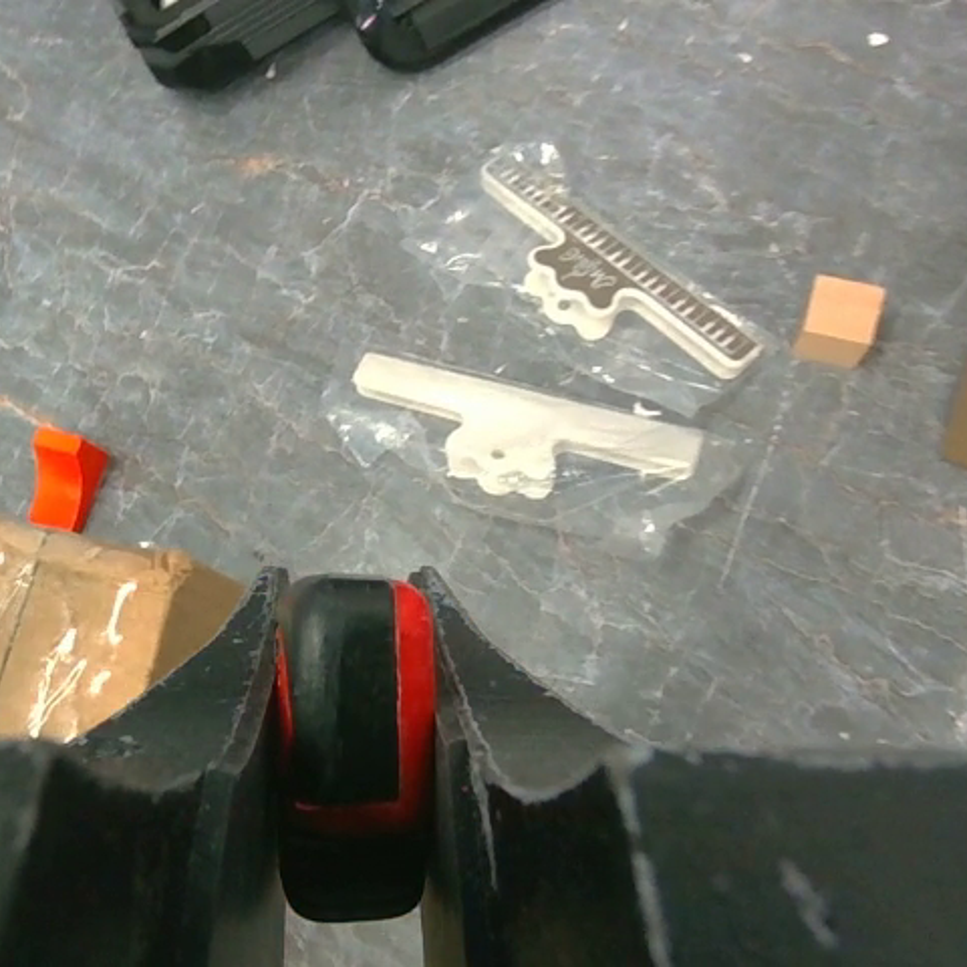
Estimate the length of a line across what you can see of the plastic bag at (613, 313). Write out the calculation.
Actual span ≈ 15.4 cm
Edge pixels: (465, 182), (714, 402)
Apparent span = √((714 - 465)² + (402 - 182)²) = 332 px
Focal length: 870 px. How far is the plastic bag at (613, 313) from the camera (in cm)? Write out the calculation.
Depth = focal length × actual span / apparent span = 870 × 15.4 / 332 = 40.4 cm
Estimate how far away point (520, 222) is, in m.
0.39
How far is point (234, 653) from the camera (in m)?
0.10
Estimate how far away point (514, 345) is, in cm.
38.2
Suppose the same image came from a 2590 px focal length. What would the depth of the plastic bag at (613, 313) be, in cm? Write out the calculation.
Depth = focal length × actual span / apparent span = 2590 × 15.4 / 332 = 120.1 cm
